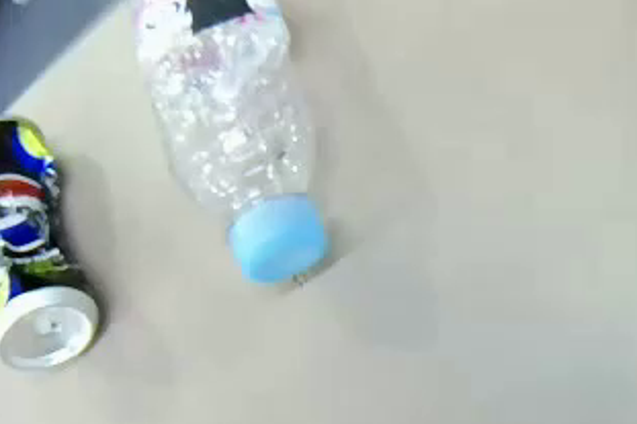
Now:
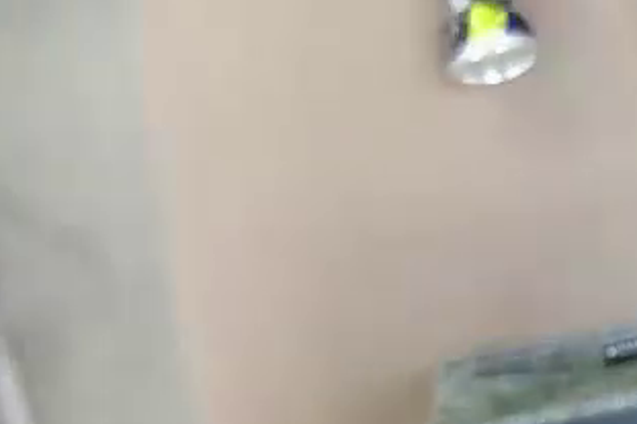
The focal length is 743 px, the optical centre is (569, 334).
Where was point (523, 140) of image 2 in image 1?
[124, 411]
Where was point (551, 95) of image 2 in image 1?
[139, 340]
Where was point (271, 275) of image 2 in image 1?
out of view
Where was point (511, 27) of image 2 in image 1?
[25, 283]
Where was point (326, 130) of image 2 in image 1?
out of view
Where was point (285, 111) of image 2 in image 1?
out of view
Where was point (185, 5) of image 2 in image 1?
out of view
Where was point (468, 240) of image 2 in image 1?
out of view
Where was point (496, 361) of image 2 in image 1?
out of view
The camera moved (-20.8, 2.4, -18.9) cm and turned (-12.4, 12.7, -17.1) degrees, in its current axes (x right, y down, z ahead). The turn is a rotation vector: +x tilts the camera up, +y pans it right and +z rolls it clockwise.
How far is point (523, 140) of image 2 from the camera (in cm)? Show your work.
Same point in image 1: (124, 411)
Lens distortion: too large to triangulate
Estimated depth ≈ 40.9 cm
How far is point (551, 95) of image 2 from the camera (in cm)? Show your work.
Same point in image 1: (139, 340)
Lens distortion: too large to triangulate
Estimated depth ≈ 40.7 cm
